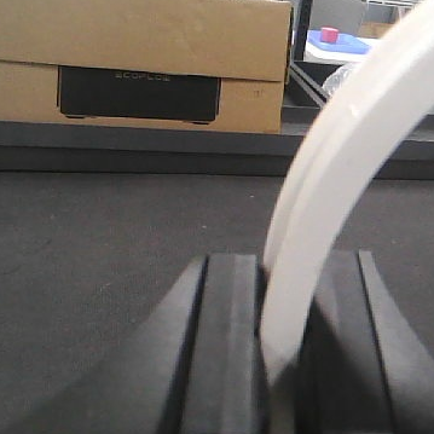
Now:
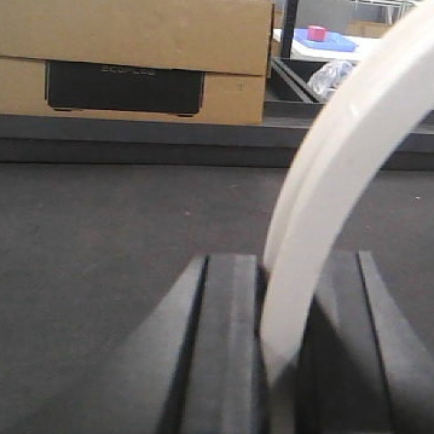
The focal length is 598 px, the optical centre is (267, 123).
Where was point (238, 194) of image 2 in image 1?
[256, 204]
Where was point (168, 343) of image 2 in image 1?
on the gripper
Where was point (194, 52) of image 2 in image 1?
[209, 57]
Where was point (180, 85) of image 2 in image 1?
[196, 91]
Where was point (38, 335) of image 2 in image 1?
[49, 360]
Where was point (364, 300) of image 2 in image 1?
on the gripper
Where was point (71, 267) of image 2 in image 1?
[84, 285]
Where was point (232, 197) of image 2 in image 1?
[249, 208]
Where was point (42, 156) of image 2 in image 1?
[54, 164]
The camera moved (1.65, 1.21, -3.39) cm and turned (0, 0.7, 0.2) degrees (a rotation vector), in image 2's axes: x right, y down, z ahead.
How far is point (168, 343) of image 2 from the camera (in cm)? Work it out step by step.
Same point in image 1: it moves with the camera, so can't triangulate
Depth ≈ 8.4 cm
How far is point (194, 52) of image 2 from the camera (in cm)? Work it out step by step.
Same point in image 1: (209, 57)
Lens distortion: small
With the camera's turn undone = (209, 57) rotated by (0, -0.7, -0.2) degrees = (201, 57)
Disparity in x = 201 - 194 = 7 px, too small to triangulate
Depth ≈ 95.4 cm
